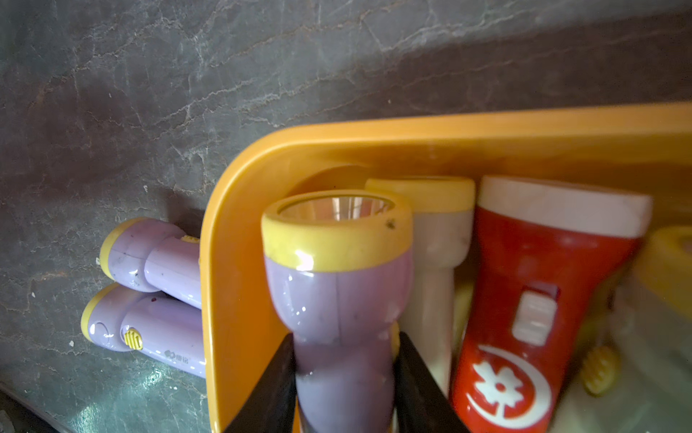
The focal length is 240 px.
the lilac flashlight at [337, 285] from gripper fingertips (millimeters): 45
